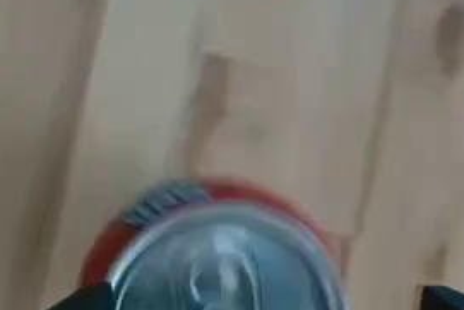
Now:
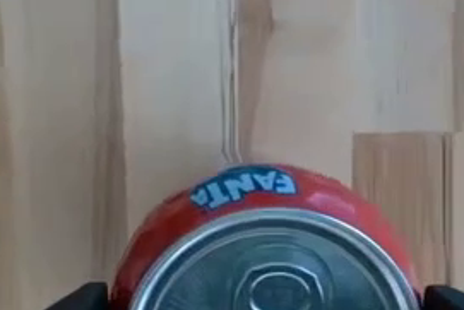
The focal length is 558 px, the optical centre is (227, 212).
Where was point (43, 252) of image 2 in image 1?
out of view
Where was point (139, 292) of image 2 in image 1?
moved
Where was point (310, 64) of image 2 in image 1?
[248, 152]
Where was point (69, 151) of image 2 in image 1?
[12, 177]
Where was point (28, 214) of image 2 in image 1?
out of view
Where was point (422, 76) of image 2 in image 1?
[336, 184]
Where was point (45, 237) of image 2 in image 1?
out of view
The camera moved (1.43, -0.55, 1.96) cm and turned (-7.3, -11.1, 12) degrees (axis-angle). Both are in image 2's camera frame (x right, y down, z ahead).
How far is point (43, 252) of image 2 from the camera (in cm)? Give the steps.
Match in image 1: out of view, so can't triangulate
Depth ≈ 21.9 cm
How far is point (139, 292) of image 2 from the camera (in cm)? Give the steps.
Match in image 1: it moved, so can't triangulate
Depth ≈ 9.8 cm
